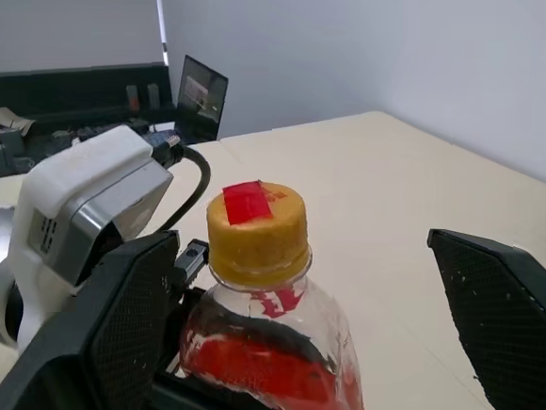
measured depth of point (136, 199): 119 millimetres
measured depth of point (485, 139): 653 millimetres
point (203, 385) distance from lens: 120 millimetres
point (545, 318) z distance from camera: 62 millimetres
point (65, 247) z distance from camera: 114 millimetres
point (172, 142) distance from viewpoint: 162 millimetres
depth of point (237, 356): 115 millimetres
